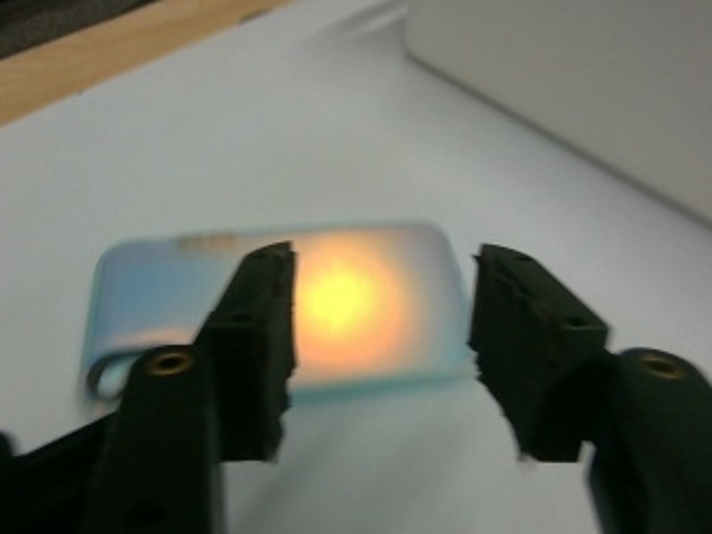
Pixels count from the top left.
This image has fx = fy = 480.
Taking 20 inches as the threshold, is the phone case near (334, 305) beyond it from the camera? (Y/N)
N

For my depth test, please say which of the point at (648, 150) and the point at (321, 508) is the farther object.
the point at (648, 150)

I'd like to know the distance between the phone case near (334, 305) and the point at (508, 270).
approx. 4.4 inches

Looking at this photo, what's the depth of the point at (321, 172)?
approx. 9.6 inches

Estimate the distance that separates the point at (119, 312) and the point at (321, 508).
approx. 4.0 inches

Tell me which of the point at (653, 345) and the point at (508, 270) is more distant from the lens.
the point at (653, 345)

Compare the point at (119, 312) with the point at (519, 308): which one is closer to the camera?
the point at (519, 308)

